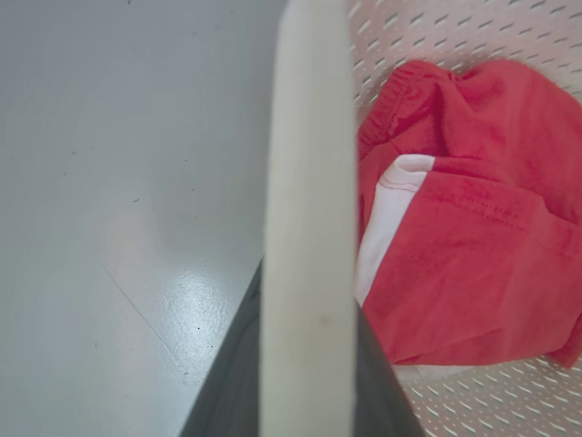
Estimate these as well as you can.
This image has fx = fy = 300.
Operator: What is the true 3D distance from pixel (215,250) to pixel (213,29) in cm? Reply in plain English.
Robot: About 14.9 cm, straight-line.
Operator: Please tell me the depth of pixel (117,23) as seen from the camera. Measure in cm. Reply in plain English.
Robot: Somewhere near 18.5 cm.
Operator: Between pixel (504,161) and pixel (53,233), which is nearer the lens? Reply in plain English.
Robot: Pixel (504,161), by the look of it.
Operator: How far from the camera would you say pixel (215,250) is in cm? Reply in plain English.
Robot: 20.5 cm from the camera.
Operator: I need to know: is pixel (213,29) over 40 cm from the camera? (yes/no)
Robot: no
Operator: Camera distance of pixel (20,115) in cm? Reply in plain English.
Robot: Somewhere near 18.1 cm.
Operator: Find the distance between pixel (8,215) and the camera. Measure in cm. Reply in plain English.
Robot: The camera is 18.5 cm from pixel (8,215).
